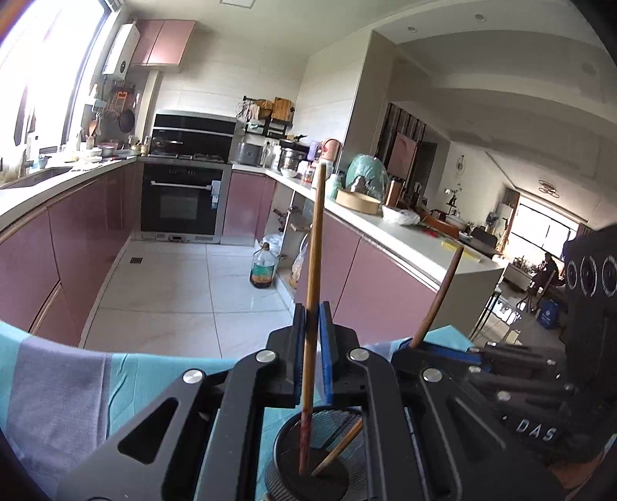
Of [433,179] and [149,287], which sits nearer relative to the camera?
[149,287]

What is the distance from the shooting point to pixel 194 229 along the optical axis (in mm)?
2056

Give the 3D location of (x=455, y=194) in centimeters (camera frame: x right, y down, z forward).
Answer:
(287.6, -106.8, 400.9)

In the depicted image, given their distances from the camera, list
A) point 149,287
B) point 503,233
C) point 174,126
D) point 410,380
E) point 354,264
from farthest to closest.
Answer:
1. point 503,233
2. point 174,126
3. point 149,287
4. point 354,264
5. point 410,380

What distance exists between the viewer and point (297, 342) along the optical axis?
8.9 centimetres

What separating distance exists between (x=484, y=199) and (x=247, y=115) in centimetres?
534.9

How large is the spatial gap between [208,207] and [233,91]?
53.14 inches

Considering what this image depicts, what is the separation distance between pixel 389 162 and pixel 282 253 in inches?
96.76

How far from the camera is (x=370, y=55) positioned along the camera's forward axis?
1.30m

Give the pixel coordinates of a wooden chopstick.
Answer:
(314, 251)

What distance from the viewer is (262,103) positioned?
222.3cm

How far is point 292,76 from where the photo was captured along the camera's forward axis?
2.24m

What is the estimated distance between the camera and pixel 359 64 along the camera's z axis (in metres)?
1.36

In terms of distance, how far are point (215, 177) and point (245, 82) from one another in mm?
1223

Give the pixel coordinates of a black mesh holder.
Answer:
(312, 459)

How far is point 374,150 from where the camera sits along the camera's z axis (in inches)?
67.06

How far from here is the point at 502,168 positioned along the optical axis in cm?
376.6

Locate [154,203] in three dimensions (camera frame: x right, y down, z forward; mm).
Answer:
(-1413, -405, 1778)

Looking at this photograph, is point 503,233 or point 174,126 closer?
point 174,126
